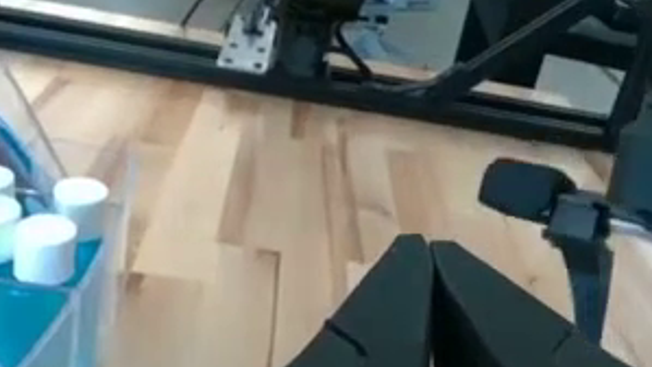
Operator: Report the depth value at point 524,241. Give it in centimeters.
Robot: About 56.4cm from the camera.
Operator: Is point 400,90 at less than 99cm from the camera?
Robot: Yes
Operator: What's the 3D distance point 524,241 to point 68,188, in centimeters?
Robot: approx 37.1cm
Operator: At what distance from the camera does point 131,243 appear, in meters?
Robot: Looks like 0.464m.
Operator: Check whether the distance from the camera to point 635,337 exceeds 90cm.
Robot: No
